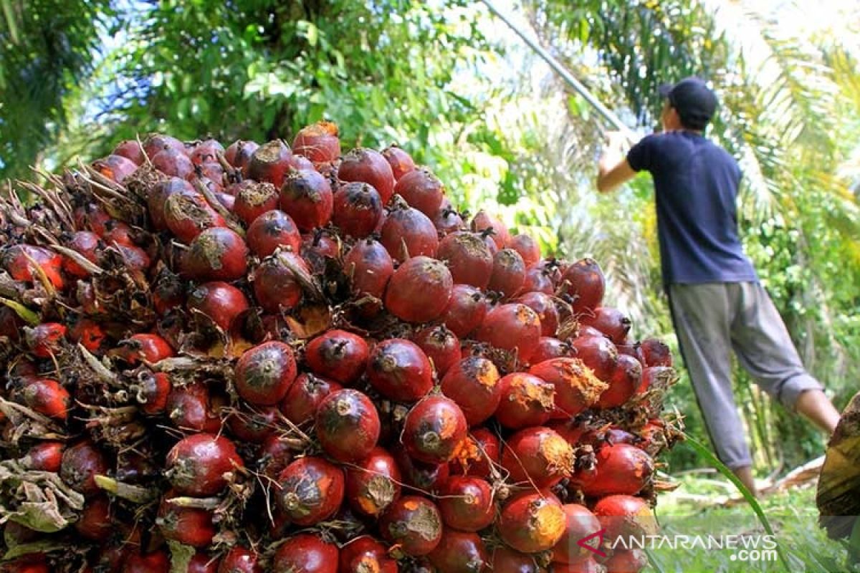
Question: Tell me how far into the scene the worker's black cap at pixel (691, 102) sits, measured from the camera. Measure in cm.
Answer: Approx. 492.0 centimeters.

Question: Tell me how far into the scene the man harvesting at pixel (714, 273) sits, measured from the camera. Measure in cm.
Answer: Approx. 465.2 centimeters.

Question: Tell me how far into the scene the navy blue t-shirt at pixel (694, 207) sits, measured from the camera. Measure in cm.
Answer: Approx. 476.7 centimeters.

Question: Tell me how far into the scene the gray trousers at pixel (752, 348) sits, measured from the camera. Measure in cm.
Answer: Approx. 464.4 centimeters.

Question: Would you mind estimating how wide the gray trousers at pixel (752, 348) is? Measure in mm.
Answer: Approx. 426 millimeters.

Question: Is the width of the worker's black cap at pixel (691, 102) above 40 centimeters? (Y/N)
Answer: N.

